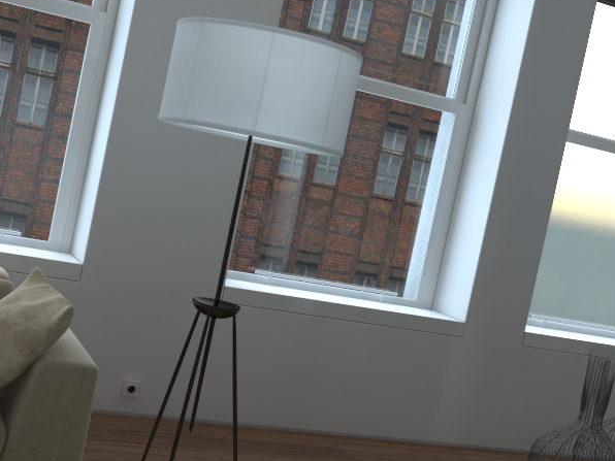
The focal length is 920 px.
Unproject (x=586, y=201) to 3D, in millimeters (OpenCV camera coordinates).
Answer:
(1667, -176, 5648)

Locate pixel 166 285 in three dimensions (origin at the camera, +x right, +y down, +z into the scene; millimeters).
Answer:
(-661, 257, 4261)

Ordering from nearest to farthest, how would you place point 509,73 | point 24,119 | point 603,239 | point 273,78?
point 273,78, point 24,119, point 509,73, point 603,239

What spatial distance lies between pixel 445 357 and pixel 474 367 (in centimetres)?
20

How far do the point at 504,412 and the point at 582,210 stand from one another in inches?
52.6

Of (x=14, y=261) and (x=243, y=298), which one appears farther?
(x=243, y=298)

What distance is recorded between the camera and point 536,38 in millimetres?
4935

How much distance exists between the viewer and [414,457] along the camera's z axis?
4671 millimetres

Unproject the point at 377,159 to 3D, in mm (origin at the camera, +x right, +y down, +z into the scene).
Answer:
(376, -388, 5018)

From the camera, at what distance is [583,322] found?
5.76 meters

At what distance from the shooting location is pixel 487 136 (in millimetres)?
5077

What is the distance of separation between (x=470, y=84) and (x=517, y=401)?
70.4 inches

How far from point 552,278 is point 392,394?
1.39 metres

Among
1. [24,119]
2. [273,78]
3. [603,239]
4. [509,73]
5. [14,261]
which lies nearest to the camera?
[273,78]

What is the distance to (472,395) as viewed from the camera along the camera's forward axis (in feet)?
16.6

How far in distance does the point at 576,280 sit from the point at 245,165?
3013 mm

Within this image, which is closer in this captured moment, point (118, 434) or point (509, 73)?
point (118, 434)

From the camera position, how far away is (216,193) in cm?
430

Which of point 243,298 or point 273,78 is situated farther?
point 243,298

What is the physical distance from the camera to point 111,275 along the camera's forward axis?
13.6 ft

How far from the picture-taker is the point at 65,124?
4287 millimetres

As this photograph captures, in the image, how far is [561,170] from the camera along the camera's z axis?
18.2ft

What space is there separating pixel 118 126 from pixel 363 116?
146 cm
